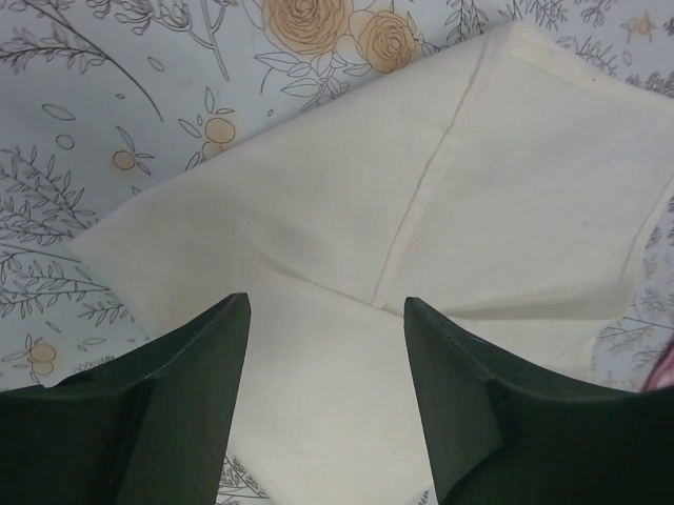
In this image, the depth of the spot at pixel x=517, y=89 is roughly 0.214 meters.
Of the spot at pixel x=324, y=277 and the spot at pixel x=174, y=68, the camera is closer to the spot at pixel x=174, y=68.
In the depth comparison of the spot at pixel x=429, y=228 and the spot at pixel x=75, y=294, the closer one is the spot at pixel x=75, y=294.
